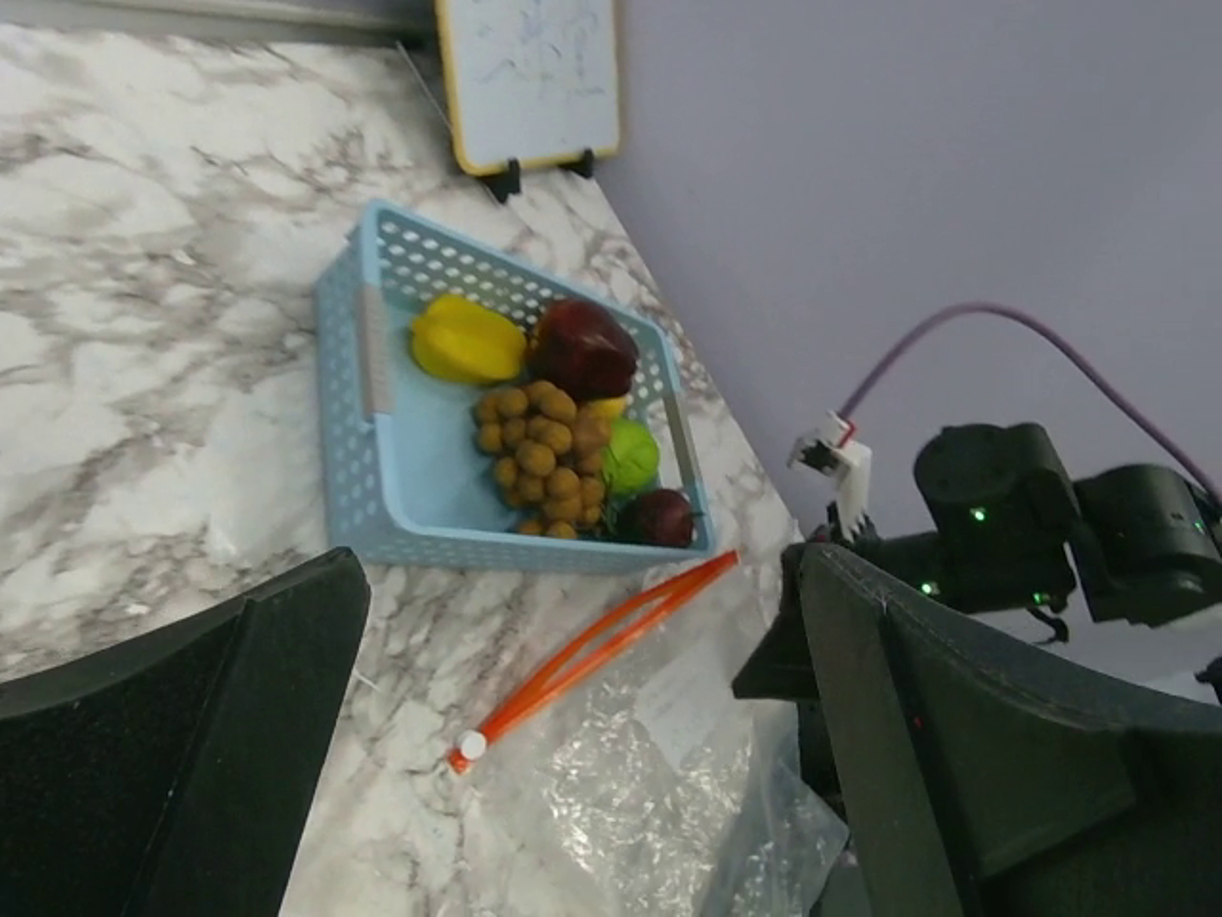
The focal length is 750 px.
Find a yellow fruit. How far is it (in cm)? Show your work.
Pixel: (468, 344)
Edges: (467, 300), (467, 383)
Size in the image = 383 - 300 = 83 px
Real size ≈ 5.7 cm
Depth = focal length · real size / size in the image = 750 · 5.7 / 83 = 51.5 cm
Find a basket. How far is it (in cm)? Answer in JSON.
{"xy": [384, 453], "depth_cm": 37.9}
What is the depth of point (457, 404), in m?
0.542
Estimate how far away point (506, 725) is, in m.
0.443
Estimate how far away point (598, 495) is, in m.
0.526
